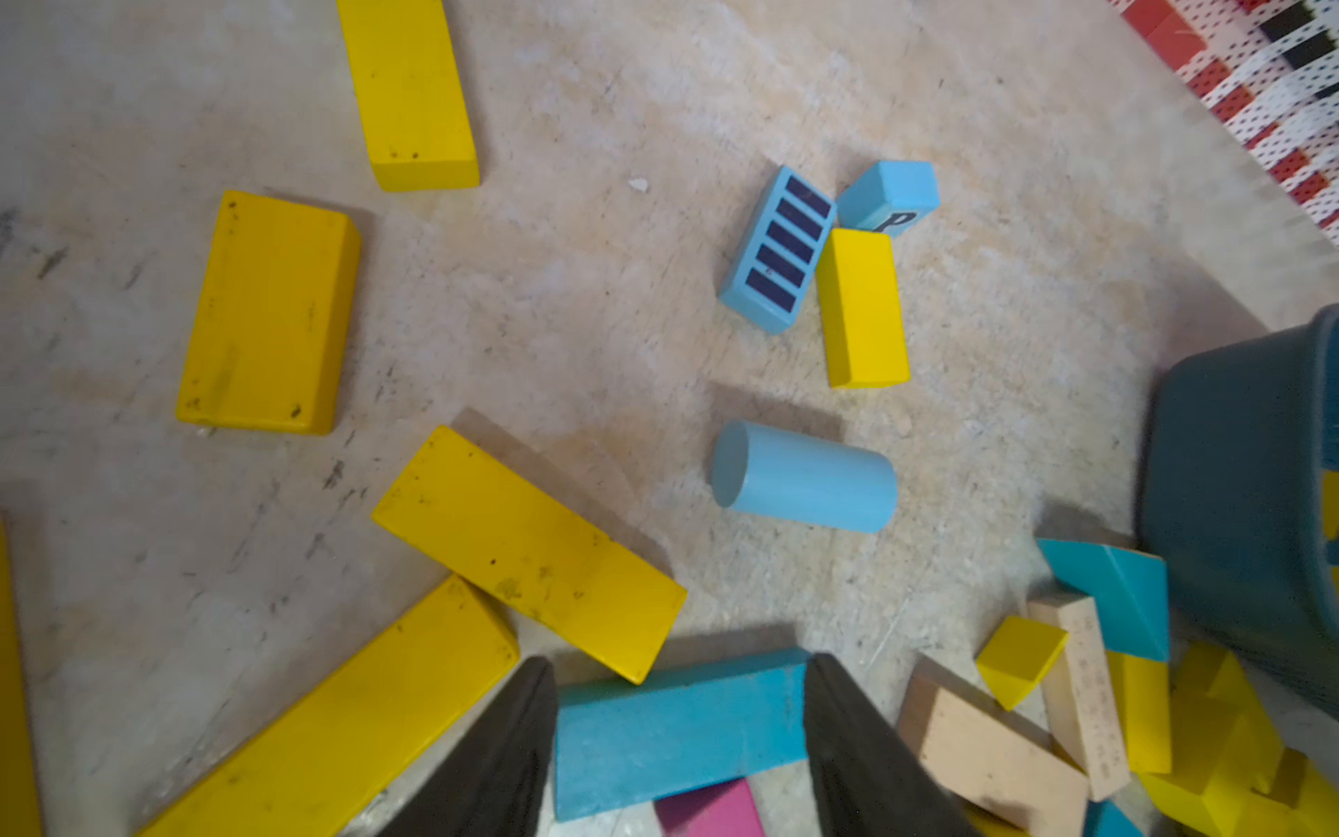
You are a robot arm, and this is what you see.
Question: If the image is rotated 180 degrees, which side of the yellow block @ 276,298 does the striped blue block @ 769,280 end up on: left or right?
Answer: left

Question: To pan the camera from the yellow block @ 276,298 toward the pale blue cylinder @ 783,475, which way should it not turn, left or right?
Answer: left

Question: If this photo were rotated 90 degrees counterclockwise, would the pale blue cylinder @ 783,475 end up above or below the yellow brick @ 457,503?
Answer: above

